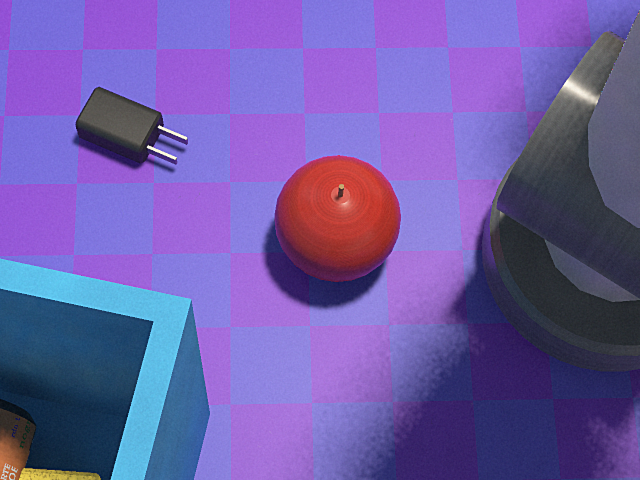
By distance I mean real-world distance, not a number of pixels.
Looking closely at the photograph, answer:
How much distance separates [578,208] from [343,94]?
19.2 centimetres

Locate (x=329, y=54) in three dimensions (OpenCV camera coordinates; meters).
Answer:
(0.005, -0.102, 0.738)

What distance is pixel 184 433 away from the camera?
22.46 inches

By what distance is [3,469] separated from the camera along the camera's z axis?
0.60 m

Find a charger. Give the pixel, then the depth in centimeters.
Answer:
(123,126), 69.7 centimeters

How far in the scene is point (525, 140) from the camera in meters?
0.72

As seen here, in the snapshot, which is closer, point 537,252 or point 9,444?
point 9,444

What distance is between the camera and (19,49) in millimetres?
732

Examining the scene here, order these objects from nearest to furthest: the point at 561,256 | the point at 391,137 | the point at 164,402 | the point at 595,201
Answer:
the point at 164,402, the point at 595,201, the point at 561,256, the point at 391,137

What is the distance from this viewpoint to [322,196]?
644mm

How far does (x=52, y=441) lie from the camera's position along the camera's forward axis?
0.65 m

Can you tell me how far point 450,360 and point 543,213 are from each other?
11.5cm

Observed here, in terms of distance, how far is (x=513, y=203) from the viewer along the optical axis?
23.54 inches

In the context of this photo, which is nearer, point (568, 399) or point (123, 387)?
point (123, 387)

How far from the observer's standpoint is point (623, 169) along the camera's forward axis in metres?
0.54

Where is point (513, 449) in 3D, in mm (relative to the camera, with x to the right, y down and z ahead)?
(95, 103, 659)

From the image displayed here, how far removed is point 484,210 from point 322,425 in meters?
0.14

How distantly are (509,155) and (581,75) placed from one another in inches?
5.83
